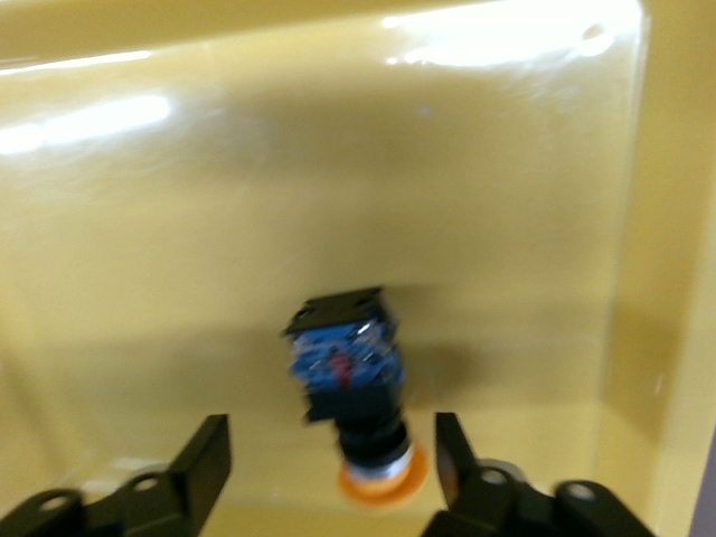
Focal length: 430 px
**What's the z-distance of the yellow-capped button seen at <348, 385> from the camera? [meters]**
0.152

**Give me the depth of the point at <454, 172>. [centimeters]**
14.5

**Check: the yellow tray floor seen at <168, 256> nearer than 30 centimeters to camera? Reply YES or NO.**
YES.

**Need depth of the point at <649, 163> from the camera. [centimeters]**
13.0

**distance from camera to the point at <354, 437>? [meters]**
0.163

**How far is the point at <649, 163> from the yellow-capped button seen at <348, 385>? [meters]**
0.120

